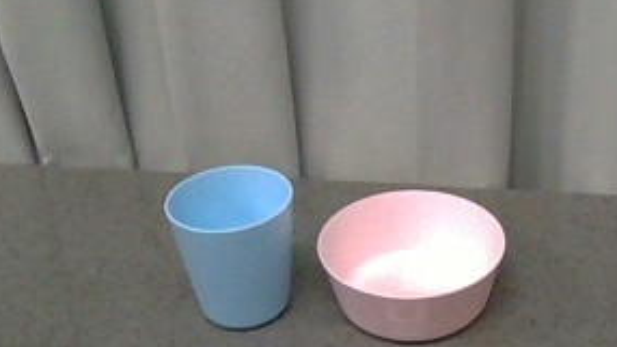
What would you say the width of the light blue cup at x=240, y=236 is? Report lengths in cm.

~6.7 cm

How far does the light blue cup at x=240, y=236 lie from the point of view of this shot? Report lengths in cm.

~50.4 cm

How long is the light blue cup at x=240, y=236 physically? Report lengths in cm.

~10.6 cm

